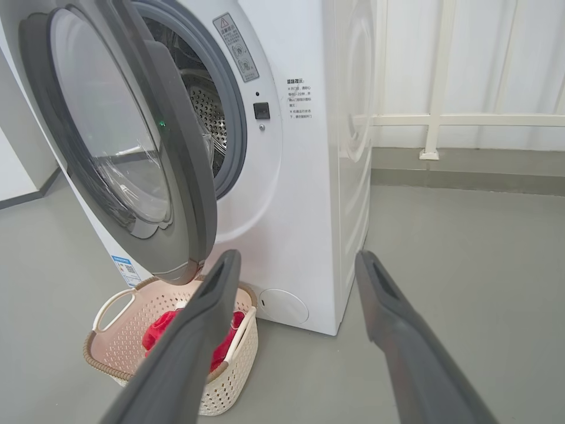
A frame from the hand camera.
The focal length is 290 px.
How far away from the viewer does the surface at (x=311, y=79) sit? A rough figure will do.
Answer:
The depth is 13 in.
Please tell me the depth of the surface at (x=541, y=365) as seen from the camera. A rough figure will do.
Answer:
The surface at (x=541, y=365) sits about 18 in away.
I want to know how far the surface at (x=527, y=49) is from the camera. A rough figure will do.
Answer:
Maybe 33 in.
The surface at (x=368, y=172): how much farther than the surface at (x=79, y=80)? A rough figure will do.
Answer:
Around 10 in deeper.
